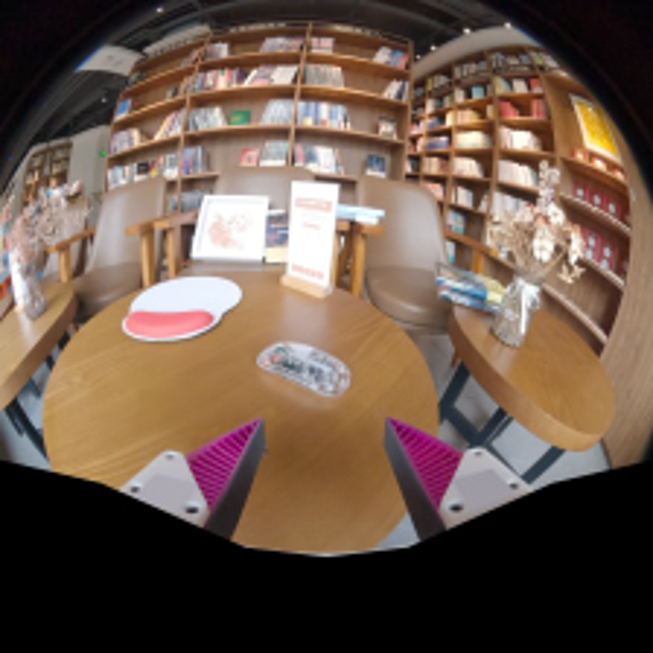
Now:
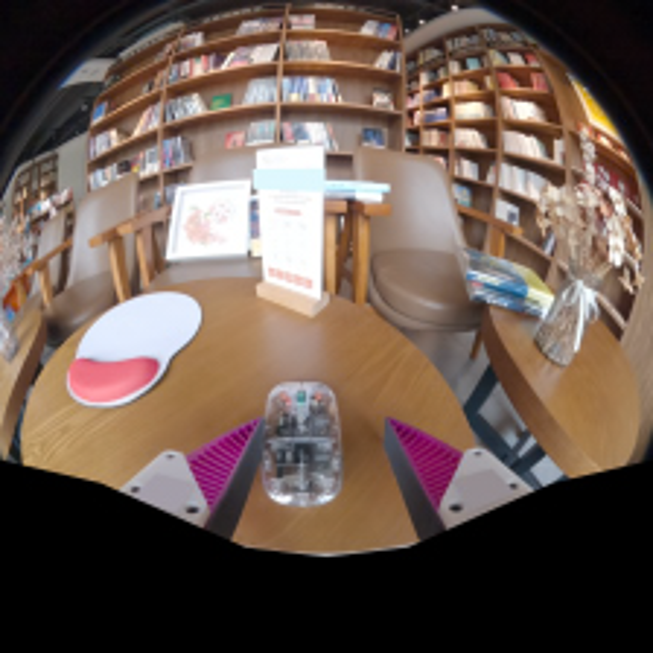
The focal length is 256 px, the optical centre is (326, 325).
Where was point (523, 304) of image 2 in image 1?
[483, 304]
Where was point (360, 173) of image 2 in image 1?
[361, 198]
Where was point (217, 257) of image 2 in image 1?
[235, 260]
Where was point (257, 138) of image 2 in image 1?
[271, 157]
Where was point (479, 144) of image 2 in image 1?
[475, 173]
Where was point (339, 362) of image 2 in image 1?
[339, 323]
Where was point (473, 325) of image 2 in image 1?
[445, 326]
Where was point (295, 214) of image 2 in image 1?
[316, 227]
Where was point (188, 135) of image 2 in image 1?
[206, 146]
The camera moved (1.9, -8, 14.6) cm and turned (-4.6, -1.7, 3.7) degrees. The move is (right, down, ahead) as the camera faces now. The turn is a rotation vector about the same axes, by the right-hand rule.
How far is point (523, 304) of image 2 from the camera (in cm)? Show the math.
In image 1: (483, 304)
Lens distortion: too large to triangulate
Depth by eye ≈ 39.1 cm
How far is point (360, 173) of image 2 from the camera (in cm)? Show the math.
In image 1: (361, 198)
Lens distortion: too large to triangulate
Depth by eye ≈ 82.4 cm
